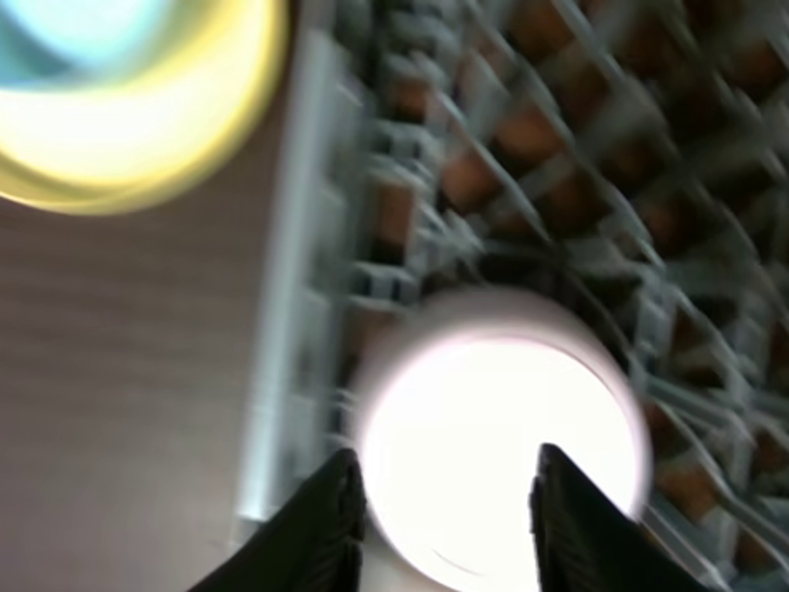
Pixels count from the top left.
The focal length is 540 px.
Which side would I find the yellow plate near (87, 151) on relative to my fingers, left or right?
Pretty sure it's left.

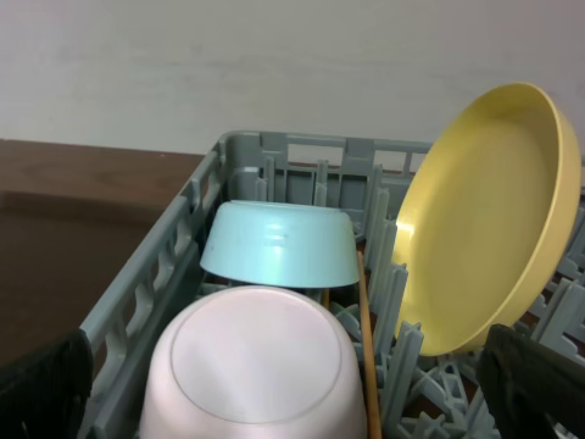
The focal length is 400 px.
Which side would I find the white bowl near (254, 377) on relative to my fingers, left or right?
Pretty sure it's left.

